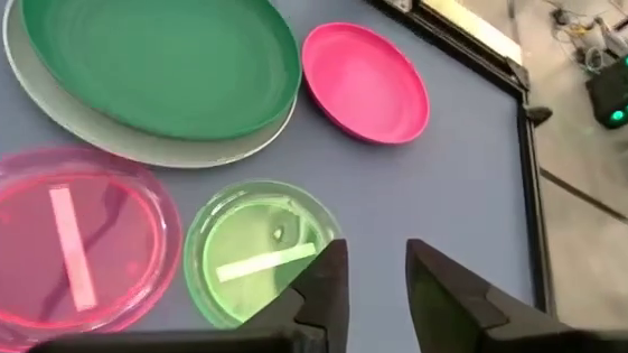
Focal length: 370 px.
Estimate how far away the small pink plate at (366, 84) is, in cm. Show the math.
Physical size ~ 19.7 cm
Opposite edges: (312, 31), (416, 136)
Size in the image = sqrt((416 - 312)**2 + (136 - 31)**2) = 148 px
Distance from the camera = focal length * physical size / size in the image = 370 * 19.7 / 148 = 49.2 cm
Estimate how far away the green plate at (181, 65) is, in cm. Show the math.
Physical size ~ 23.3 cm
Opposite edges: (49, 70), (300, 70)
Size in the image = 300 - 49 = 251 px
Distance from the camera = focal length * physical size / size in the image = 370 * 23.3 / 251 = 34.3 cm
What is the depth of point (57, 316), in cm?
25.6
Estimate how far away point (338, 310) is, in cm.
6.9
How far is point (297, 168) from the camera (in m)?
0.408
